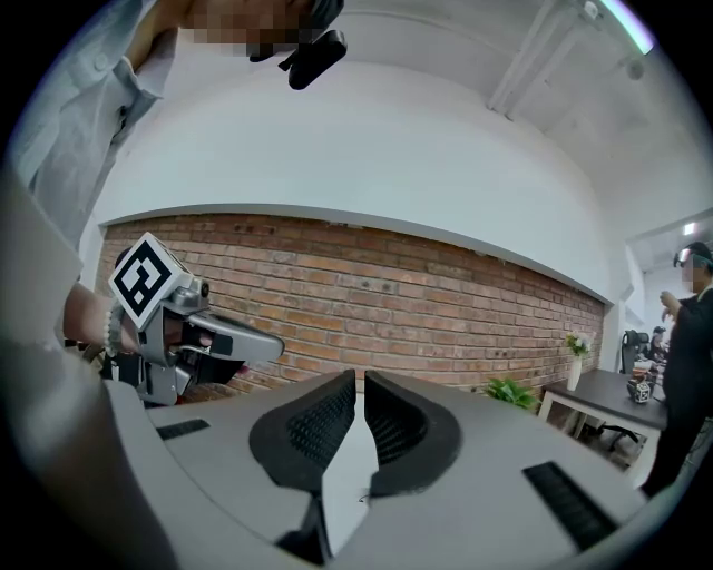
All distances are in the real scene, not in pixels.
Question: For the log: distance between the spot at (446, 254) and the spot at (492, 277)?
Answer: About 299 mm apart.

Question: Determine whether the spot at (446, 254) is located at a distance greater than 1000 mm from the camera. Write 1 for yes and 0 for no.
Answer: 0

Question: The spot at (492, 277) and the spot at (392, 204): which one is nearer to the camera?
Answer: The nearer one is the spot at (392, 204).

Question: Compute the depth of the spot at (497, 294) in camera coordinates.
Answer: Approximately 727 mm.

Question: For this image, determine the depth of the spot at (251, 157).
Answer: About 630 mm.

Question: is the camera less than 1100 mm away from the spot at (384, 182)
Write 1 for yes and 0 for no.
Answer: 1

Question: How far does the spot at (490, 164) lie from the point of view of this shot?
Answer: I'd say 662 mm.

